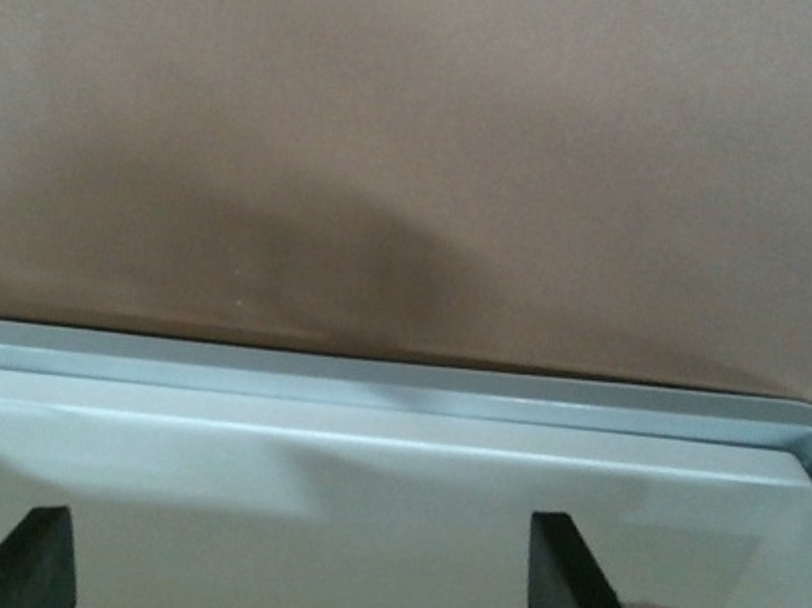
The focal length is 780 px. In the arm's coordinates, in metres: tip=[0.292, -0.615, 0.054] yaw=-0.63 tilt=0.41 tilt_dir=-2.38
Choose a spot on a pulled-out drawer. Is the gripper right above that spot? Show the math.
Pulled-out drawer: pixel (346, 385)
Where the gripper would land: (318, 456)
Error right in the picture ~ 0.007 m
Error up in the picture ~ 0.011 m
Picture right, in the arm's axes = (cos(yaw), sin(yaw)) = (cos(-0.63), sin(-0.63)) = (0.808, -0.589)
Picture up, in the arm's axes = (-sin(yaw), cos(yaw)) = (0.589, 0.808)
Move = error right * picture right + error up * picture up = 0.007 * (0.808, -0.589) + 0.011 * (0.589, 0.808) = (0.012, 0.005) m
New position = tip + move = (0.292, -0.615) + (0.012, 0.005) = (0.304, -0.610) m
Distance to move = sqrt(0.012**2 + 0.005**2) = 0.013 m
Lined up (within 0.02 m)? 0.013 < 0.02, so yes
